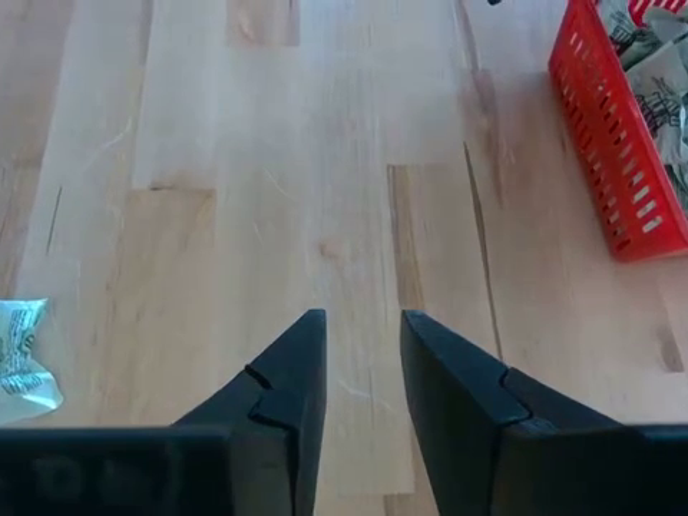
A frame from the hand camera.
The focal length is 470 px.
If you push the small pale crinkly packet near x=12, y=394 sideways from its left side, as seen from the camera, does it move toward the gripper or away from the gripper?
A. toward the gripper
B. away from the gripper
A
If I widen the canvas only on the side where the small pale crinkly packet near x=12, y=394 lies relative to the gripper, do I extend the right or left edge?
A. right
B. left
B
